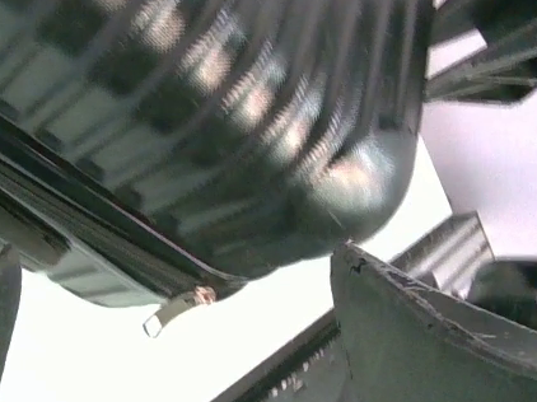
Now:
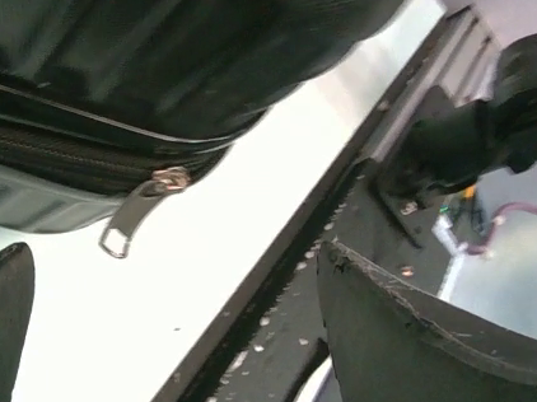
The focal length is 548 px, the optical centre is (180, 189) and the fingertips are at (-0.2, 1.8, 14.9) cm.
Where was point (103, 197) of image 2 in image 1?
[154, 293]
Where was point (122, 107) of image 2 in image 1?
[192, 245]
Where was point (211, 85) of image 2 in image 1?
[250, 249]
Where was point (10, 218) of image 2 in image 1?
[81, 287]
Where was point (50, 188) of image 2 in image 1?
[121, 276]
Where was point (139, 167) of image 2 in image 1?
[187, 281]
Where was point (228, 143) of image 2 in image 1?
[246, 281]
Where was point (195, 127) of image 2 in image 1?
[231, 267]
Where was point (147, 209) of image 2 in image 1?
[183, 310]
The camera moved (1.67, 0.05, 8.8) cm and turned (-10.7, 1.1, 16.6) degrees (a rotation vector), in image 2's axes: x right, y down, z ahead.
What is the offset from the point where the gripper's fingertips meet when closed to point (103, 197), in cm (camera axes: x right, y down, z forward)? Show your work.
In image 1: (154, 293)
Lens distortion: small
With the camera's turn undone = (154, 293) rotated by (10.7, -1.1, -16.6) degrees = (160, 195)
Parallax in x = 160 − 103 = 57 px
Pixels from centre = 160 − 180 = -20 px
Depth = (focal length × move right − pixels from centre × move ahead) ÷ parallax = (548 × 1.67 − (-20) × 8.8) ÷ 57 = (915.16 − (-176)) ÷ 57 = 1091.16 ÷ 57 = 19.1 cm
Right of the camera = (x − centre x) × depth ÷ focal length = (103 − 180) × 19.1 ÷ 548 = -2.7 cm
Down from the camera = (y − centre y) × depth ÷ focal length = (197 − 189) × 19.1 ÷ 548 = 0.3 cm
From the fingertips = (right, down, depth) − fingertips = (-2.7, 0.3, 19.1) − (-0.2, 1.8, 14.9) = (-2.5, -1.5, 4.2) cm
Would closing now pinch that exact spot? no
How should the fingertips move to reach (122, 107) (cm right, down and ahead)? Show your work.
In image 1: (192, 245)
Lens distortion: small
With the camera's turn undone = (192, 245) rotated by (10.7, -1.1, -16.6) degrees = (182, 140)
Parallax in x = 182 − 122 = 60 px
Pixels from centre = 182 − 180 = 2 px
Depth = (focal length × move right − pixels from centre × move ahead) ÷ parallax = (548 × 1.67 − 2 × 8.8) ÷ 60 = (915.16 − 17.6) ÷ 60 = 897.56 ÷ 60 = 15.0 cm
Right of the camera = (x − centre x) × depth ÷ focal length = (122 − 180) × 15.0 ÷ 548 = -1.6 cm
Down from the camera = (y − centre y) × depth ÷ focal length = (107 − 189) × 15.0 ÷ 548 = -2.2 cm
From the fingertips = (right, down, depth) − fingertips = (-1.6, -2.2, 15.0) − (-0.2, 1.8, 14.9) = (-1.4, -4.0, 0.1) cm
Would closing now pinch that exact spot? no
